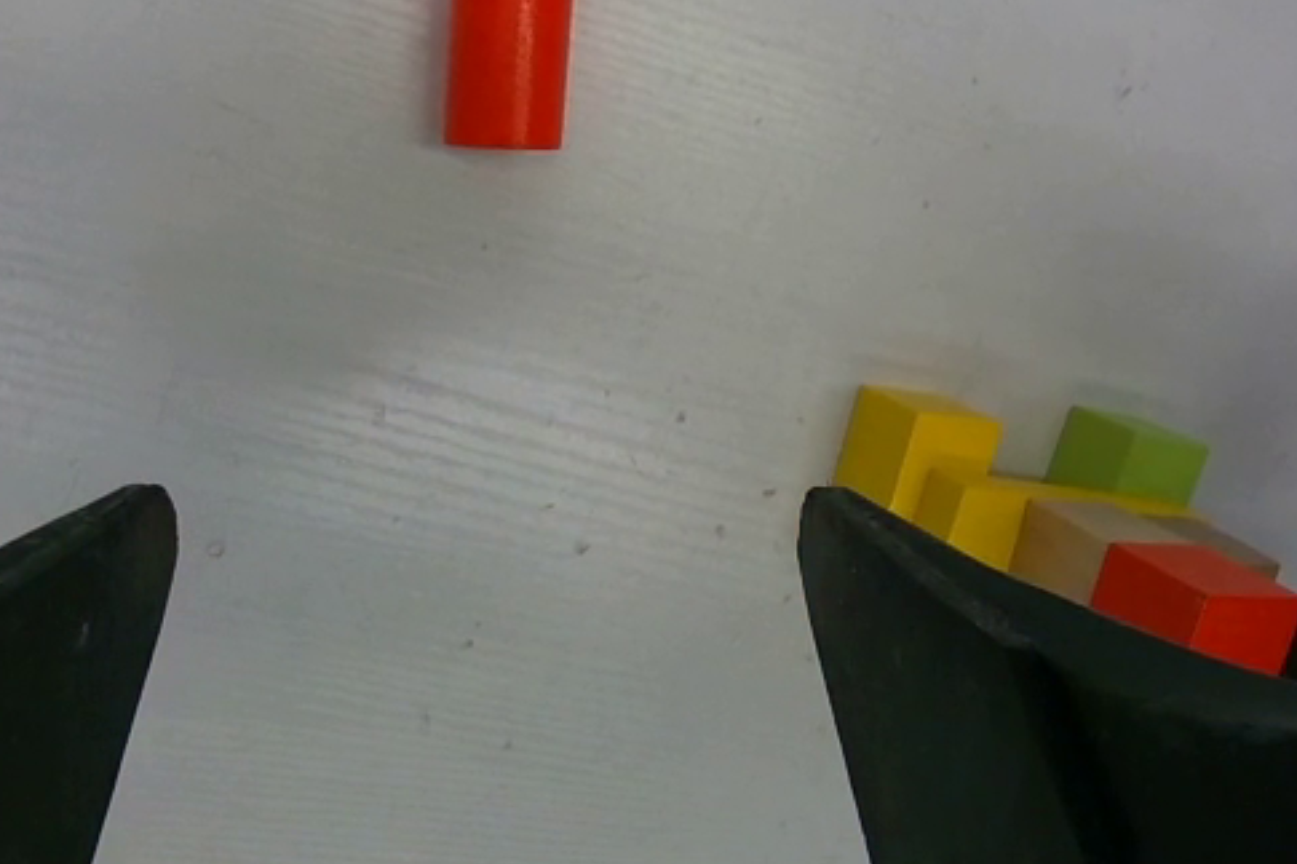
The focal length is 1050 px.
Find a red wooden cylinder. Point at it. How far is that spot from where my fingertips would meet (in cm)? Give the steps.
Where the fingertips would meet: pixel (475, 560), depth: about 14.8 cm
Red wooden cylinder: pixel (509, 12), depth: about 19.9 cm
Forward = object depth - fingertip depth = 19.9 - 14.8 = 5.1 cm
Right of the fingertips: about 0.4 cm
Down from the fingertips: about -9.6 cm
Straight-line distance = sqrt(forward^2 + right^2 + down^2) = sqrt(5.1^2 + 0.4^2 + (-9.6)^2) = 10.9 cm
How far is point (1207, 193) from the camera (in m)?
0.28
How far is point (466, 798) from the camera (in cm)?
26.8
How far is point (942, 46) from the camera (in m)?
0.25
